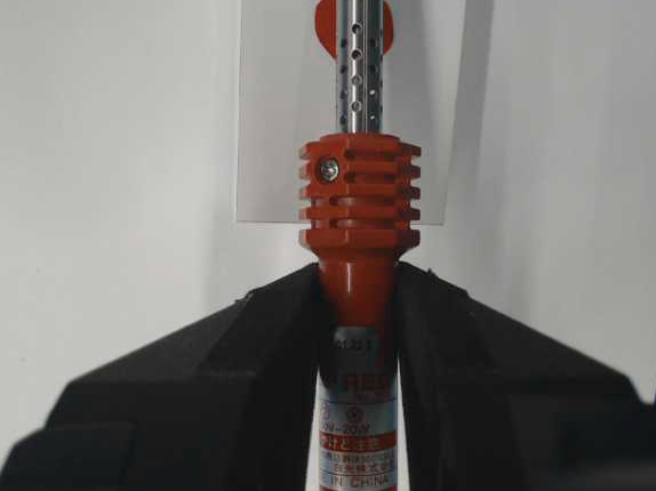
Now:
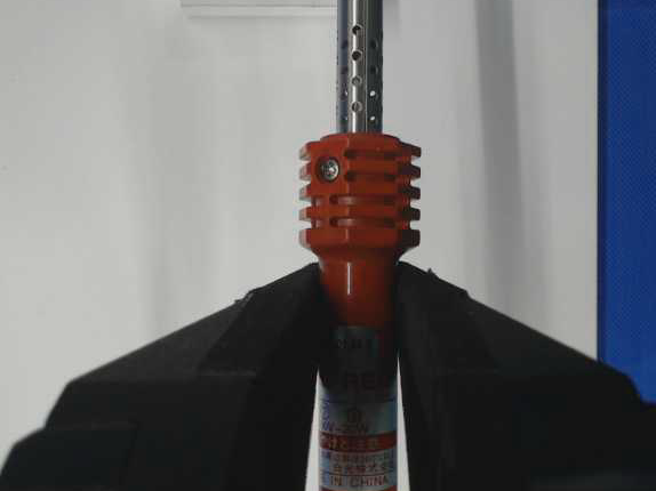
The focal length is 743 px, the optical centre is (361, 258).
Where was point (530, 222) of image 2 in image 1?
hidden
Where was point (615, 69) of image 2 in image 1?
out of view
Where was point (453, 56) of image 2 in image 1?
[525, 255]
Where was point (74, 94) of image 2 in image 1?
[107, 285]
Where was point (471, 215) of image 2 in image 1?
hidden
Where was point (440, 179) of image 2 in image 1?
hidden
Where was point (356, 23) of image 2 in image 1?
moved
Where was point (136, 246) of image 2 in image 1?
hidden
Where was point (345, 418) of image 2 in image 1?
moved
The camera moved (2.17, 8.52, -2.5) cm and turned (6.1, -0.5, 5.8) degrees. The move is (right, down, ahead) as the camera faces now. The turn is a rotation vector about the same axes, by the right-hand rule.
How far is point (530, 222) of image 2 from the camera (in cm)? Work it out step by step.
In image 1: hidden, so can't triangulate
Estimated depth ≈ 26.3 cm
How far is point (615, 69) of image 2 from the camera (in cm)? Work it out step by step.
In image 1: out of view, so can't triangulate
Estimated depth ≈ 27.1 cm
